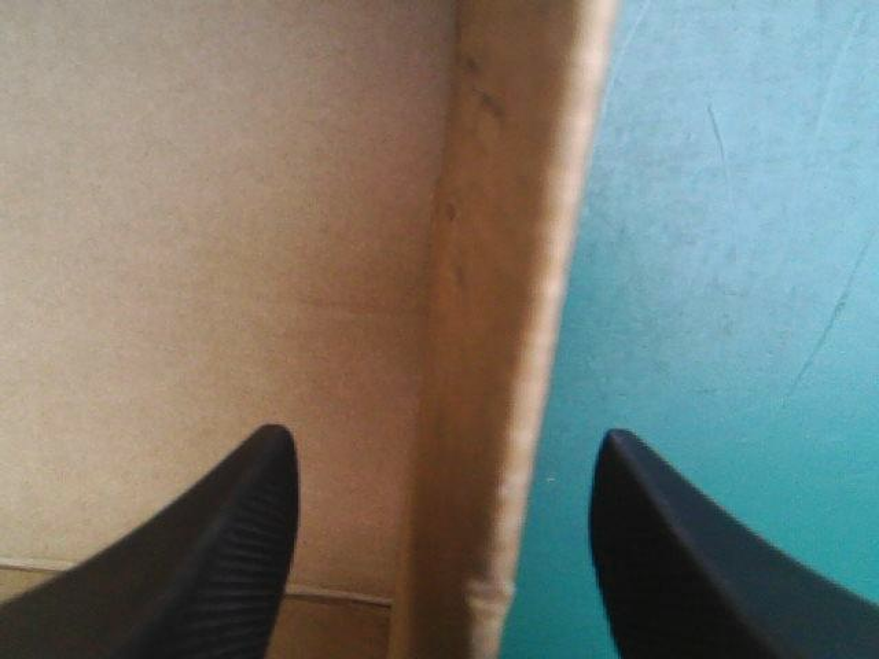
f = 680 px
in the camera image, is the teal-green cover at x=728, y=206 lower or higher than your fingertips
higher
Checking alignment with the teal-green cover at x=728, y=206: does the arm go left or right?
right
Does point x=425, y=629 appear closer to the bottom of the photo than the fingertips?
yes
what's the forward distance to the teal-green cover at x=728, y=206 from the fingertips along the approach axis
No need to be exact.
2 inches
